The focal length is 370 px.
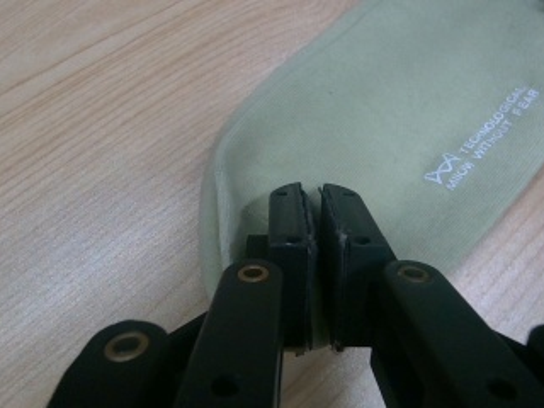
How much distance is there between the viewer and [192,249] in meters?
0.112

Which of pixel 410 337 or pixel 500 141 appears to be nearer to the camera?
pixel 410 337

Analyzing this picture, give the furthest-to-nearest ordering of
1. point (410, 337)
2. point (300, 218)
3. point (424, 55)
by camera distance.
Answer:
1. point (424, 55)
2. point (300, 218)
3. point (410, 337)

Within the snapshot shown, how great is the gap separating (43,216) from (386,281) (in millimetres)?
104

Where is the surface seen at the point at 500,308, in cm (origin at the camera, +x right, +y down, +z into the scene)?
(6.8, 3.1, 10.9)

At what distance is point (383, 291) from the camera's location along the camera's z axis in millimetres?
70

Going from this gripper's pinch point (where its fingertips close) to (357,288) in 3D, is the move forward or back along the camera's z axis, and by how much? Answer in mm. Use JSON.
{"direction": "back", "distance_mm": 38}

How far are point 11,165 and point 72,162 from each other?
0.065ft

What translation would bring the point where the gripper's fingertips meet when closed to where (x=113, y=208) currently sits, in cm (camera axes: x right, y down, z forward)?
(-6.1, -0.6, 0.3)

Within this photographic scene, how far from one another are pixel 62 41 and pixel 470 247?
152 mm

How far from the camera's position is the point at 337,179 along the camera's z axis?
0.328ft

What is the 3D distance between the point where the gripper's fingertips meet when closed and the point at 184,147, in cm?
4.9

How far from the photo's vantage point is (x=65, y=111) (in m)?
0.125

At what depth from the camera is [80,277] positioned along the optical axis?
11.0 centimetres

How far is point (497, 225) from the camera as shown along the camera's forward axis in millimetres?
109

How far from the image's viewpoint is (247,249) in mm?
90

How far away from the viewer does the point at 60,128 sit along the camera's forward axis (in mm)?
124

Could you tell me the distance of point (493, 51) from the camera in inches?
4.60

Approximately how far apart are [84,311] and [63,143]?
0.181 feet

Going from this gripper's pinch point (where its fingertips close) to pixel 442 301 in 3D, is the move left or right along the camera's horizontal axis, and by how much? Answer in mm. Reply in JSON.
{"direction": "right", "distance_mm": 18}

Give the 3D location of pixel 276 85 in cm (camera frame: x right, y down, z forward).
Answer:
(0.1, -3.6, 11.1)

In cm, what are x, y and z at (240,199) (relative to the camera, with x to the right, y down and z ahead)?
(-0.8, -0.1, 9.8)

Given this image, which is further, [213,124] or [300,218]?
[213,124]

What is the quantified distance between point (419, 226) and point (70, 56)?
0.426 ft

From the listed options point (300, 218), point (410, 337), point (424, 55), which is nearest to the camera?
point (410, 337)

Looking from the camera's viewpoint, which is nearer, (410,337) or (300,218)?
(410,337)
